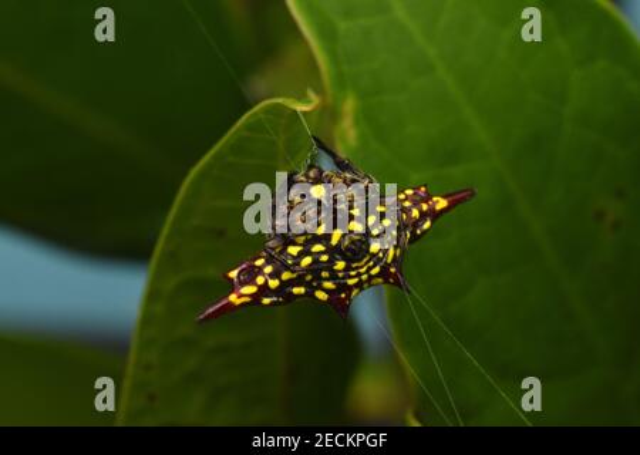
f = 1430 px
the spiny orb weaver spider or the spot at pixel [30, 357] farther away = the spot at pixel [30, 357]
direct distance the spot at pixel [30, 357]–the spiny orb weaver spider seen at [337, 248] = 2.9 cm
line length the spot at pixel [519, 91] to the spot at pixel [608, 157] = 0.6 cm
sensor-to-spot at pixel [20, 188] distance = 9.4 cm
the spot at pixel [608, 157] distance from lens = 7.7 cm
the spot at pixel [519, 91] distance from viewpoint = 7.5 cm
